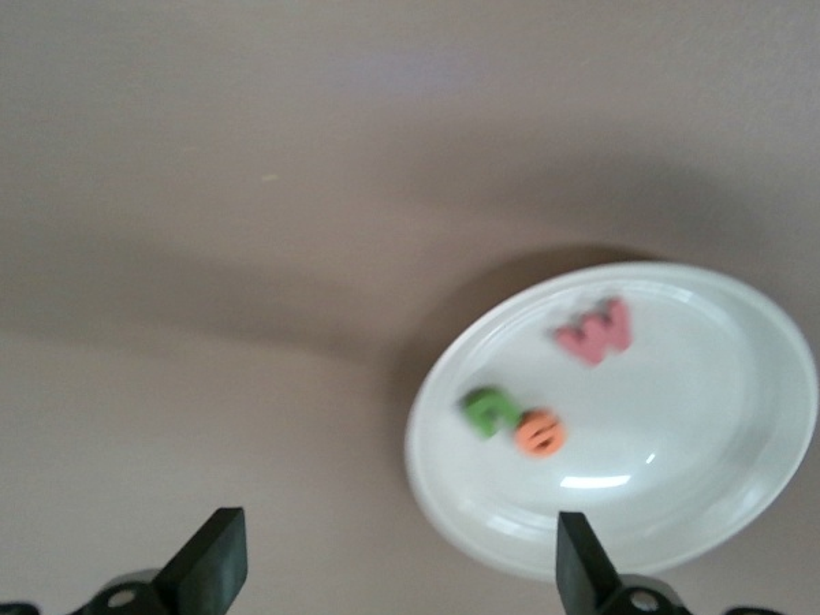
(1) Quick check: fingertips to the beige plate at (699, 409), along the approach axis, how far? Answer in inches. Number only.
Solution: 4.3
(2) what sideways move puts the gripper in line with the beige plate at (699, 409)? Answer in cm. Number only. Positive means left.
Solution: -14.6
